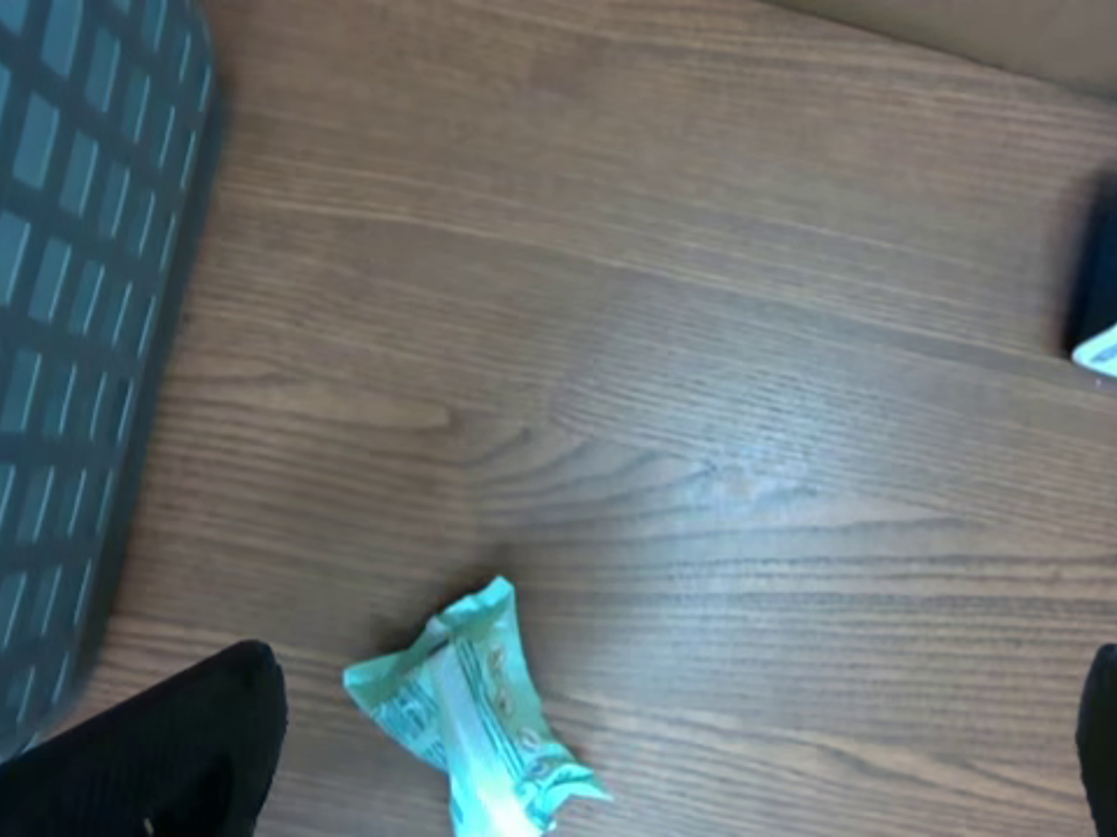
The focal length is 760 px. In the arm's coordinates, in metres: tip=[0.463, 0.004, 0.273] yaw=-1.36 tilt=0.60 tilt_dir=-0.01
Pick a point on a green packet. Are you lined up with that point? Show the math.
Green packet: at (447, 696)
Spot straight below the gripper: (583, 561)
Offset right in the picture: about -0.056 m
Offset up in the picture: about -0.053 m
Picture right, in the arm's axes = (cos(yaw), sin(yaw)) = (cos(-1.36), sin(-1.36)) = (0.209, -0.978)
Picture up, in the arm's axes = (-sin(yaw), cos(yaw)) = (0.978, 0.209)
Move = offset right * picture right + offset up * picture up = -0.056 * (0.209, -0.978) + (-0.053) * (0.978, 0.209) = (-0.064, 0.044) m
New position = tip + move = (0.463, 0.004) + (-0.064, 0.044) = (0.399, 0.048) m
Distance to move = sqrt((-0.064)^2 + 0.044^2) = 0.078 m
Lined up (within 0.02 m)? 0.078 >= 0.02, so no
